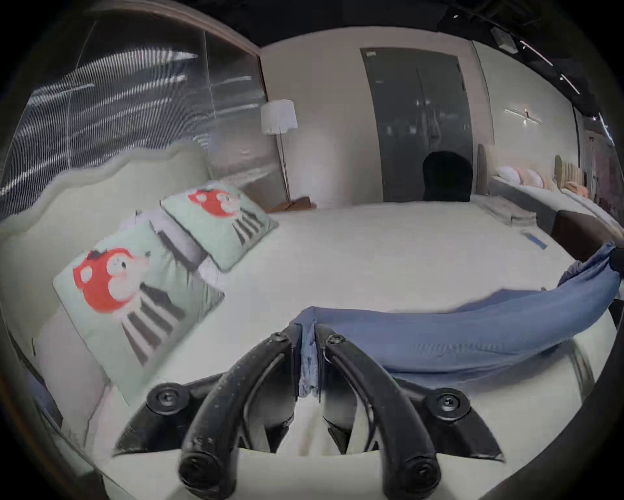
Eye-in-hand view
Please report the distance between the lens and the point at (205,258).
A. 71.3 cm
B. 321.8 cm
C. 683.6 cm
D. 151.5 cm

A

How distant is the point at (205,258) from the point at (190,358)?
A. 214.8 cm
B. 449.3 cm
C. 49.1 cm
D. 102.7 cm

C

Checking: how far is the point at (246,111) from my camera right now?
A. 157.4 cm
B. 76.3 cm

A

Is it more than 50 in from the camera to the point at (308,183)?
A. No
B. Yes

B

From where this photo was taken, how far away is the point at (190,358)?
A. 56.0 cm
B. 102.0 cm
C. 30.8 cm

C

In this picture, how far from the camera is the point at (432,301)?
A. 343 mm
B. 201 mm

A

